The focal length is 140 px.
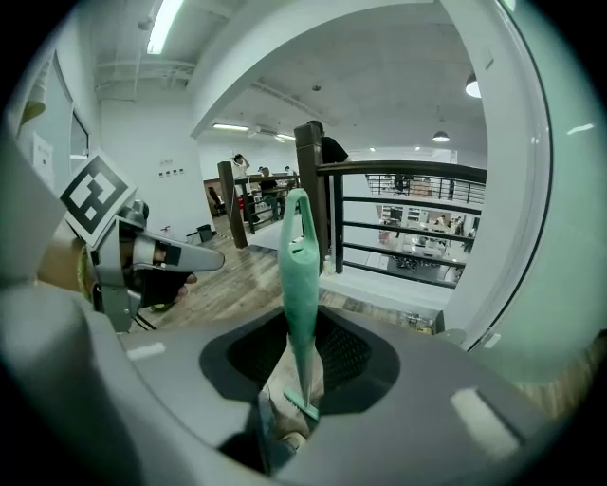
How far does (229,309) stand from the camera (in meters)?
1.053

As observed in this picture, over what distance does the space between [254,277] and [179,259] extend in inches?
56.89

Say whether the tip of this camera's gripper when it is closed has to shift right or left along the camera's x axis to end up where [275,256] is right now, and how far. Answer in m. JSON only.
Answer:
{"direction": "left", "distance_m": 0.362}

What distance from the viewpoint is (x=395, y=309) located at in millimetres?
886

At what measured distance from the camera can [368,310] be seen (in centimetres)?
93.8

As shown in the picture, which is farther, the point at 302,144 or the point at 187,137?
the point at 187,137

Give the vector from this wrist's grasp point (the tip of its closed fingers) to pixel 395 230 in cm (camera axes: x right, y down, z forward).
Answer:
(63.1, -10.7, 77.0)

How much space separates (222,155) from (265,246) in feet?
13.284

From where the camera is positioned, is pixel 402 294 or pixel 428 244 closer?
pixel 402 294

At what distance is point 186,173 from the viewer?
2205 mm

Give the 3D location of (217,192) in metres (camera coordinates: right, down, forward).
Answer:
(-3.152, -1.677, 4.647)

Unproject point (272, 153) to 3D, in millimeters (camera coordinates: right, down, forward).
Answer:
(-1348, -3648, 5572)

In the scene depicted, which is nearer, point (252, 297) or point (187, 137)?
point (252, 297)

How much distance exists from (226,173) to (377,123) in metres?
5.211

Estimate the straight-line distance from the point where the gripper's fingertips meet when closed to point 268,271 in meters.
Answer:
1.503

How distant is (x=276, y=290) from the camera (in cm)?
124.6

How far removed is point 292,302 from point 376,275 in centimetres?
124.1

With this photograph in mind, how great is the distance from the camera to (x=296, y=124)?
186.03 inches

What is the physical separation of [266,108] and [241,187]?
11.691ft

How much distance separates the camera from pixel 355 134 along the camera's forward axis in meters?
4.496

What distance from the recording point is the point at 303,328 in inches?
3.70

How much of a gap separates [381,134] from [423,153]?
5.208 ft

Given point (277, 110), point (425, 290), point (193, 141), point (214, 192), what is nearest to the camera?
point (425, 290)

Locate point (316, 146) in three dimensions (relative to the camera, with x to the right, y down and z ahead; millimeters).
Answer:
(89, -661, 932)

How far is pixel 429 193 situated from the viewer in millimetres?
4438

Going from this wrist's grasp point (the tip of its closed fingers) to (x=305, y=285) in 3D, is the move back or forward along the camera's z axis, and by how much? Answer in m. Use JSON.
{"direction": "back", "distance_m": 0.023}

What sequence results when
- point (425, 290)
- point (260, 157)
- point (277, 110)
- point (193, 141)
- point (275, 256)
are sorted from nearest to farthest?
1. point (425, 290)
2. point (275, 256)
3. point (193, 141)
4. point (277, 110)
5. point (260, 157)
